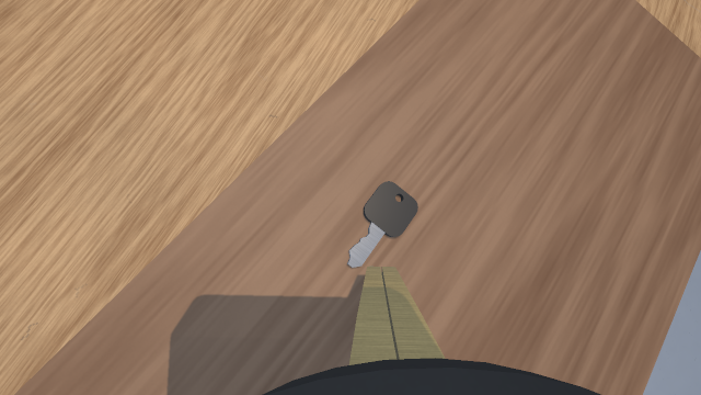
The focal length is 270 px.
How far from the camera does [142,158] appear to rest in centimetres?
11.7

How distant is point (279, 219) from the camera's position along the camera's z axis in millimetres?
121

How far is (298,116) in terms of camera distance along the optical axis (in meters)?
0.132

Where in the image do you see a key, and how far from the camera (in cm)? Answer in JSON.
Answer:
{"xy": [383, 219], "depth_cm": 12.6}

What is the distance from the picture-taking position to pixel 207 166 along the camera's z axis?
12.1 cm

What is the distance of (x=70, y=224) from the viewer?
0.108 m

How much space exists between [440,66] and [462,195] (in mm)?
73

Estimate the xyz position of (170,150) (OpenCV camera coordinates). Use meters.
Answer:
(-0.079, -0.020, 0.119)

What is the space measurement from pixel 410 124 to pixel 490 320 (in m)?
0.103

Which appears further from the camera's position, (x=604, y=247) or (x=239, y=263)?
(x=604, y=247)

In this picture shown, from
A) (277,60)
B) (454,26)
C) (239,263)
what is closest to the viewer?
(239,263)

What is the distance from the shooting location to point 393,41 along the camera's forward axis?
14.9 centimetres

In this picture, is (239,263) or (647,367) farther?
(647,367)

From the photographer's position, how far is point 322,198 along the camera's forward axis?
12.6 centimetres

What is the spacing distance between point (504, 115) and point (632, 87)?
0.099 metres

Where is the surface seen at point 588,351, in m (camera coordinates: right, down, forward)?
(0.118, 0.076, 0.135)

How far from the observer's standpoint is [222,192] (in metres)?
0.119

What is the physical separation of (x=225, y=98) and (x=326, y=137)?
5.1cm
